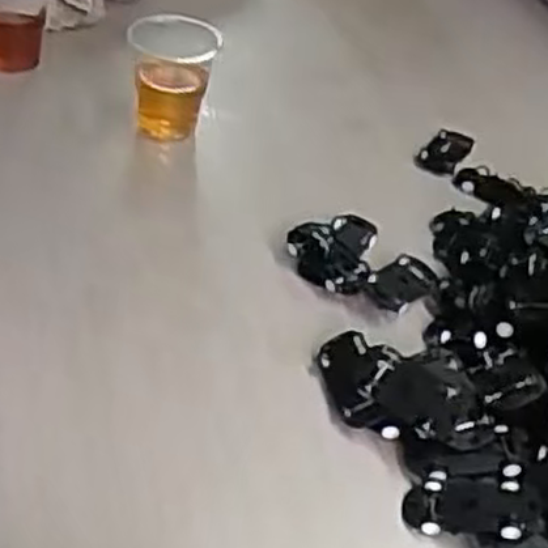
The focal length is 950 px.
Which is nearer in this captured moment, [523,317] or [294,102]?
[523,317]

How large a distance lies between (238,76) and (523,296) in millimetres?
338

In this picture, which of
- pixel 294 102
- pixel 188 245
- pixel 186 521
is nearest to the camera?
pixel 186 521

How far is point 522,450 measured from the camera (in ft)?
1.632

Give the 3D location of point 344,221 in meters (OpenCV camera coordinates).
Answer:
(0.047, -0.034, 0.636)

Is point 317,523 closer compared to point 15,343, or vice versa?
point 317,523

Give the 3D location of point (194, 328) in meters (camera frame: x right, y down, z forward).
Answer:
(-0.048, 0.034, 0.569)

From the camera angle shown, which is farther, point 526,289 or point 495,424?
point 526,289

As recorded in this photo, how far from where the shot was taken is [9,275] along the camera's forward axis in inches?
22.69

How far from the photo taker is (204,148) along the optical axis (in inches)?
28.07

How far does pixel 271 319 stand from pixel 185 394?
84 millimetres

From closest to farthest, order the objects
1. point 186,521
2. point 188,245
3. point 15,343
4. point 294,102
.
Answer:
1. point 186,521
2. point 15,343
3. point 188,245
4. point 294,102

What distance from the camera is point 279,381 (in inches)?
21.27

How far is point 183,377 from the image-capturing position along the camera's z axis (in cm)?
53.4

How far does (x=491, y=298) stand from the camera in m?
0.564

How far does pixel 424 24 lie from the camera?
0.888 metres

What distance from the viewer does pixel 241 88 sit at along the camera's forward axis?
0.774 metres

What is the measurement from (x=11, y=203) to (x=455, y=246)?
30.0 centimetres

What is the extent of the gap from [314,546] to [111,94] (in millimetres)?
444

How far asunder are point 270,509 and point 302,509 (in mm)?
17

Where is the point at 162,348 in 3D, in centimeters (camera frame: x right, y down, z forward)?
(-6.5, 4.4, 55.1)

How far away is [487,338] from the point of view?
0.548m

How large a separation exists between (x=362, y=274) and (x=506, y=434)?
0.469ft
